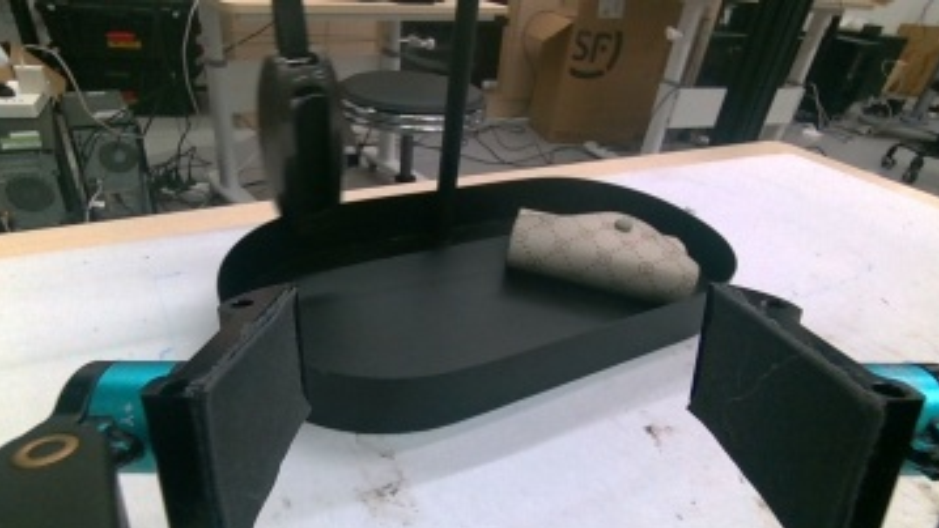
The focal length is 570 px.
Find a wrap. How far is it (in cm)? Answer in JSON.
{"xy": [602, 247], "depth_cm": 32.0}
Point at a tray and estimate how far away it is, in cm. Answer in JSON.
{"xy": [419, 314], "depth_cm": 30.2}
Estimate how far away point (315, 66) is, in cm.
25.8
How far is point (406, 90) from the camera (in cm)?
119.0
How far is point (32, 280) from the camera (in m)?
0.29
